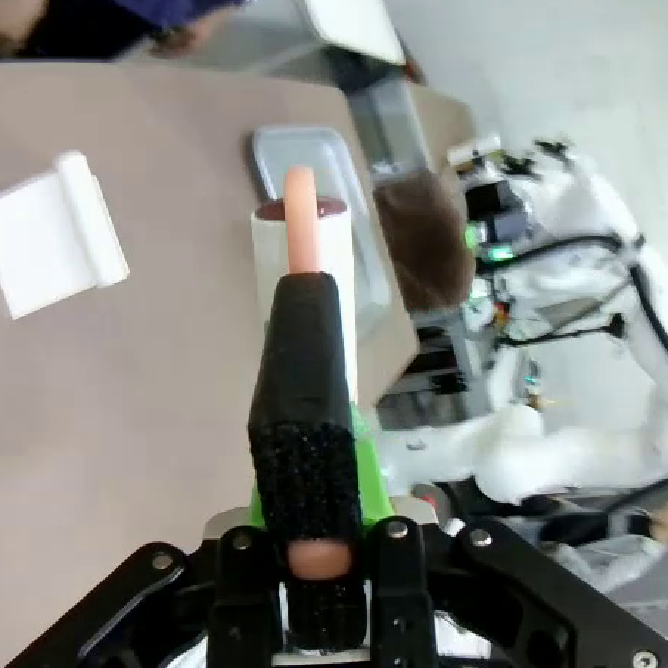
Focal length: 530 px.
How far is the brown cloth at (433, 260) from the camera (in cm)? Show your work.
Actual size: about 15.9 cm
Edges: (409, 175), (447, 307)
Size in the image = sqrt((447 - 409)^2 + (307 - 175)^2) = 137 px
Depth = focal length * actual size / size in the image = 530 * 15.9 / 137 = 61.5 cm
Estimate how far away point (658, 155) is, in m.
3.187
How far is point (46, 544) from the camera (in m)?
0.396
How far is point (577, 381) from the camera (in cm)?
398.4
